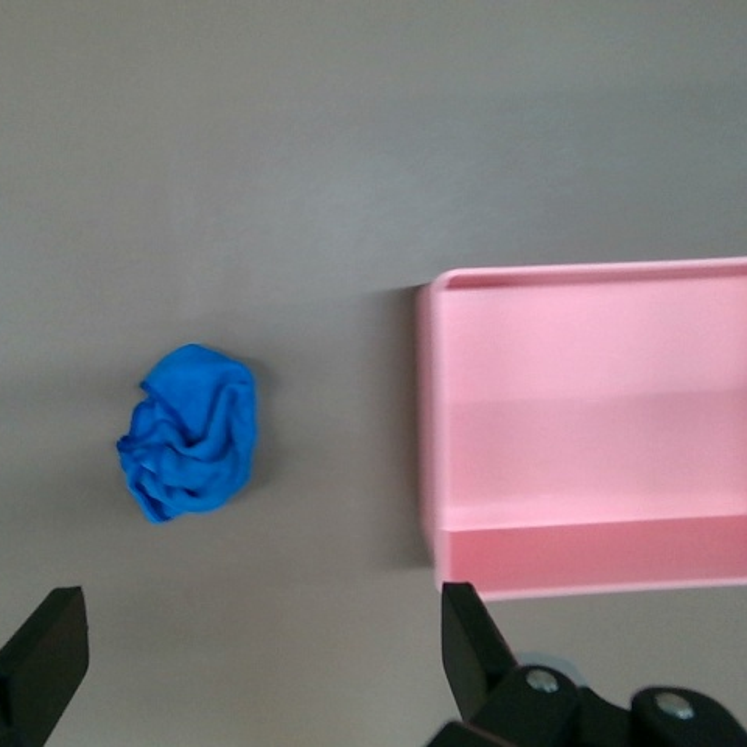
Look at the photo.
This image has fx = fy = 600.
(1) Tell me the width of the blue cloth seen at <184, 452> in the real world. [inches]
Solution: 4.1 inches
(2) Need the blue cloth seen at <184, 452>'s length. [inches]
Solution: About 5.9 inches, I think.
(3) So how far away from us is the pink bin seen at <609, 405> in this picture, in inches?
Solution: 20.2 inches from the camera.
